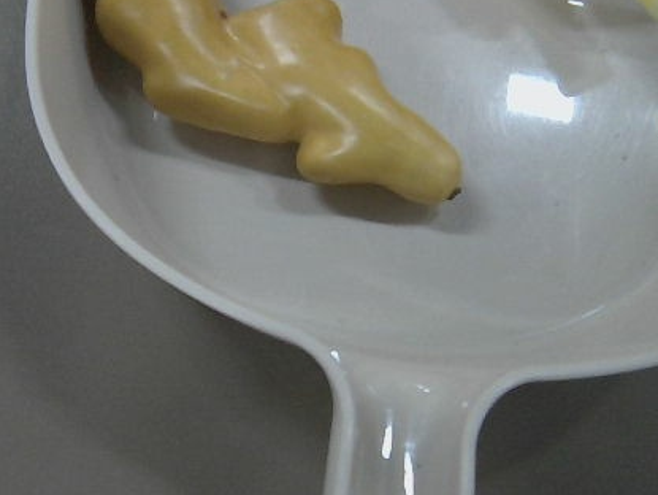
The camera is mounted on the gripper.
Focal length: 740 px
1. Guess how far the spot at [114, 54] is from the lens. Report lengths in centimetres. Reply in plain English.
That's 23.3cm.
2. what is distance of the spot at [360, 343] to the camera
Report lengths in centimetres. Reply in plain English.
The depth is 22.3cm.
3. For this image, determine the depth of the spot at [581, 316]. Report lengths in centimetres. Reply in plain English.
The camera is 23.2cm from the spot at [581, 316].
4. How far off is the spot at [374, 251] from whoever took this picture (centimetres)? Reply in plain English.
The depth is 23.4cm.
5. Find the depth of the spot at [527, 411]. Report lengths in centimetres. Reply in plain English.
Around 22.6cm.
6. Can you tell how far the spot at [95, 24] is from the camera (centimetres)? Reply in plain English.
Around 23.2cm.
